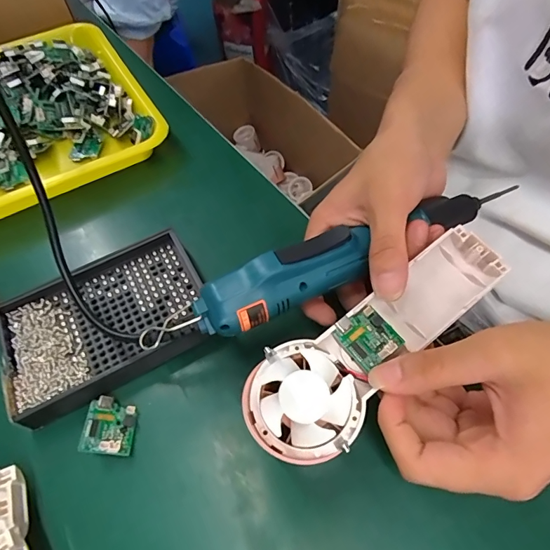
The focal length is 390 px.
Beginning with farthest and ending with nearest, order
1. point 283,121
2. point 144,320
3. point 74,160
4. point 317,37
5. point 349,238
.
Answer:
1. point 317,37
2. point 283,121
3. point 74,160
4. point 144,320
5. point 349,238

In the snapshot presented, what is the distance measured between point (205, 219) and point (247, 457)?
0.191 meters

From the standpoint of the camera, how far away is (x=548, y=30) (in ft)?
0.817

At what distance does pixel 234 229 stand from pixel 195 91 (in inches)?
29.76

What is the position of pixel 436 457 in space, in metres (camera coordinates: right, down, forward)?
(0.076, 0.086, 0.185)

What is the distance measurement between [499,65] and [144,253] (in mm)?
291

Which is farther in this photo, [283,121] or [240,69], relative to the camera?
[283,121]

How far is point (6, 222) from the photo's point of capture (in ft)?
1.132

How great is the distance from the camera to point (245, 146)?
1109mm

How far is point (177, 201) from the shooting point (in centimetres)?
34.5

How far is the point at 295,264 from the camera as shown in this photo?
0.231 metres

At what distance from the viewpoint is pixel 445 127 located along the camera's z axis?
282mm

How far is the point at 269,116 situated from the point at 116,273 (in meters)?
0.901

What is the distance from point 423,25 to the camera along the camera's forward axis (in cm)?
34.1

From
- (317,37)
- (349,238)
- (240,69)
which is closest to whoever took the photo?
(349,238)

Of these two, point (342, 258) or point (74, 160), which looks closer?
point (342, 258)

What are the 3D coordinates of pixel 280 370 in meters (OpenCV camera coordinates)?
(0.003, 0.052, 0.214)

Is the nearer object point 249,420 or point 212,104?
point 249,420

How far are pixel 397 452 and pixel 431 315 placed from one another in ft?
0.279

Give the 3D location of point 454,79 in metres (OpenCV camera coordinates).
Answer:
(0.138, -0.149, 0.301)

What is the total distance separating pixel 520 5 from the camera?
24.8cm

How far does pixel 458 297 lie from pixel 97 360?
0.769 ft

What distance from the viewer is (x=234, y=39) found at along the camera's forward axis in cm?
143.7
